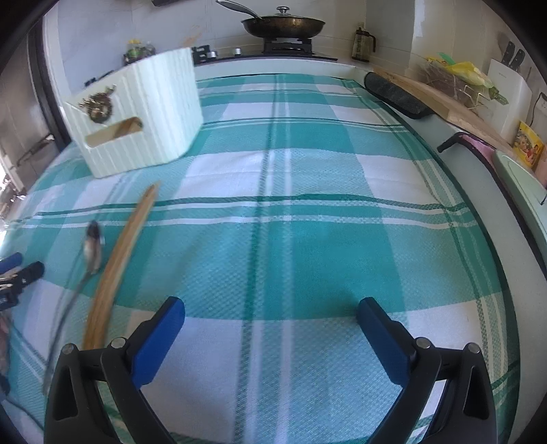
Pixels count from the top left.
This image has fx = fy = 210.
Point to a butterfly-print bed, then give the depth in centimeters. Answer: No butterfly-print bed in view, so I can't say.
